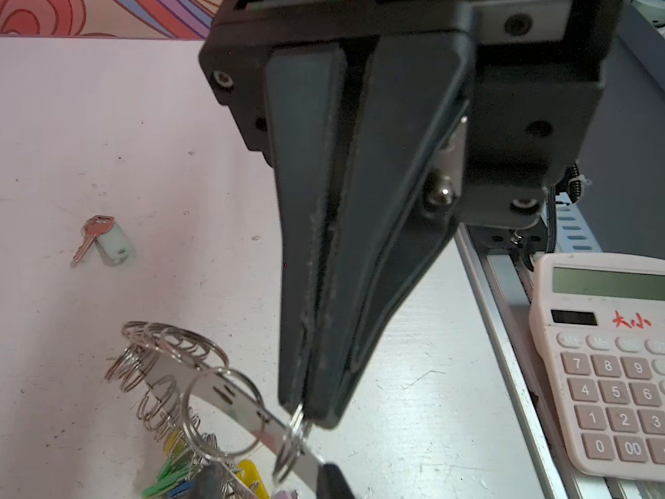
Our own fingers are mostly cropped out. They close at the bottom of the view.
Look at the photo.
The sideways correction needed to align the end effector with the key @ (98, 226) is fifteen centimetres to the left.
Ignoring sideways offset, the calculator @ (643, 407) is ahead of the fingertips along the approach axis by fifteen centimetres.
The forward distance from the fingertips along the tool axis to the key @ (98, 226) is twenty-nine centimetres.
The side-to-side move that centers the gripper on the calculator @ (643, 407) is twenty-six centimetres to the right.
